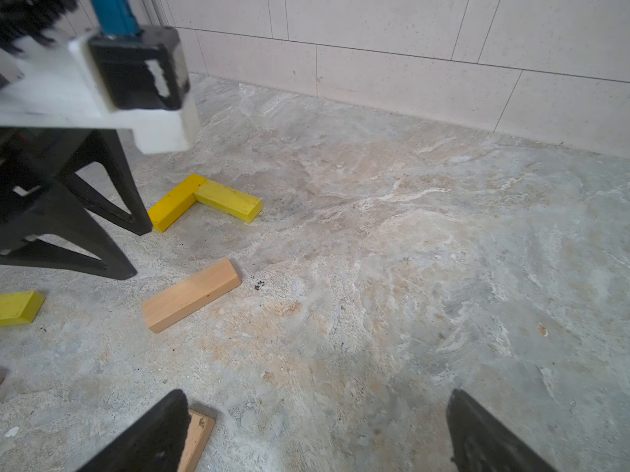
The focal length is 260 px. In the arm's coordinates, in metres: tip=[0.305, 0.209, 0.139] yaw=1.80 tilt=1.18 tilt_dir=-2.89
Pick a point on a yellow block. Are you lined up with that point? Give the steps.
Yellow block: at (10, 308)
Spot straight below the gripper: (325, 450)
Error right in the image ≈ -0.305 m
Error up in the image ≈ 0.104 m
Image right, in the arm's axes = (cos(yaw), sin(yaw)) = (cos(1.80), sin(1.80)) = (-0.227, 0.974)
Image up, in the arm's axes = (-sin(yaw), cos(yaw)) = (-0.974, -0.227)
Move = error right × image right + error up × image up = -0.305 × (-0.227, 0.974) + 0.104 × (-0.974, -0.227) = (-0.032, -0.321) m
Target = tip + move = (0.305, 0.209) + (-0.032, -0.321) = (0.273, -0.112) m
Length of the move = √((-0.032)² + (-0.321)²) = 0.323 m
Lined up (within 0.02 m)? 0.323 ≥ 0.02, so no
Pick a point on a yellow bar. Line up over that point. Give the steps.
Yellow bar: at (234, 202)
Spot straight below the gripper: (325, 450)
Error right in the image ≈ -0.107 m
Error up in the image ≈ 0.236 m
Image right, in the arm's axes = (cos(yaw), sin(yaw)) = (cos(1.80), sin(1.80)) = (-0.227, 0.974)
Image up, in the arm's axes = (-sin(yaw), cos(yaw)) = (-0.974, -0.227)
Move = error right × image right + error up × image up = -0.107 × (-0.227, 0.974) + 0.236 × (-0.974, -0.227) = (-0.206, -0.158) m
Target = tip + move = (0.305, 0.209) + (-0.206, -0.158) = (0.099, 0.051) m
Length of the move = √((-0.206)² + (-0.158)²) = 0.260 m
Lined up already (within 0.02 m)? 0.260 ≥ 0.02, so no
